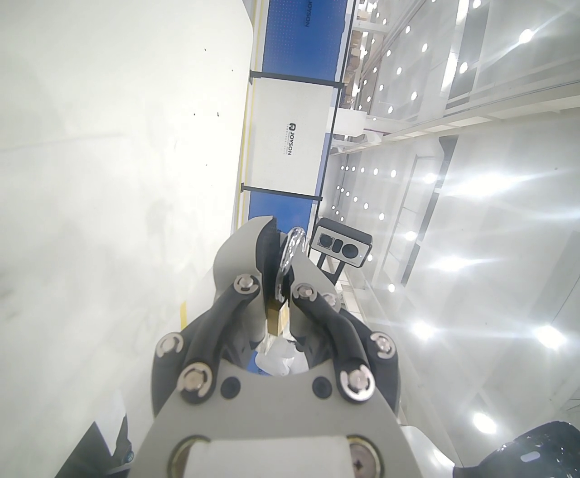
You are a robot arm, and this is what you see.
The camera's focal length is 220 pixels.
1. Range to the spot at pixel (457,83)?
10.9 ft.
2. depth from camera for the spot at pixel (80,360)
0.6 ft.
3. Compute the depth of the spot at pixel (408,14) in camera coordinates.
14.0 ft.
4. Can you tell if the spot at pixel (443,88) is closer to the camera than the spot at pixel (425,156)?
Yes.
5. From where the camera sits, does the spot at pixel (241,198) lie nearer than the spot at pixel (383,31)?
Yes.
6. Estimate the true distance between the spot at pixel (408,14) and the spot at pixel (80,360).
23.4 ft.
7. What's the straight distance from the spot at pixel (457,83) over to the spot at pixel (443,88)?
1.1 ft.
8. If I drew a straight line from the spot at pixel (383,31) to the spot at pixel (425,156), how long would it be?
11.7 ft.
